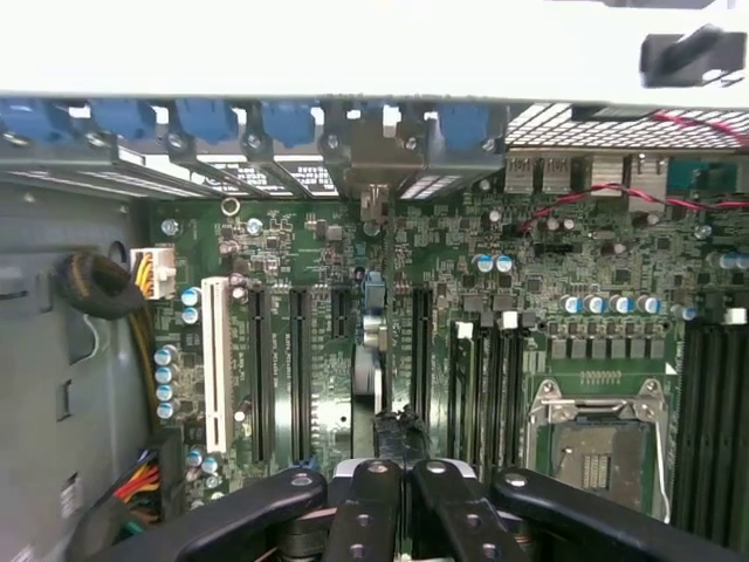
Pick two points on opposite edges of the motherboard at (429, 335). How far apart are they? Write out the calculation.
True size ≈ 27.5 cm
Edge pixels: (156, 327), (688, 343)
Apparent size = √((688 − 156)² + (343 − 327)²) = 532 px
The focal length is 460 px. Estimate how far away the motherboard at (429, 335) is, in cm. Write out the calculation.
Distance from the camera = focal length × true size / apparent size = 460 × 27.5 / 532 = 23.8 cm
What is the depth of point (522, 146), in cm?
19.5
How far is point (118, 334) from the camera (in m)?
0.214
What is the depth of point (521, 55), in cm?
8.0
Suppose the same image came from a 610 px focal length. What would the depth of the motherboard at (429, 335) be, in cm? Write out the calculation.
Distance from the camera = focal length × true size / apparent size = 610 × 27.5 / 532 = 31.5 cm
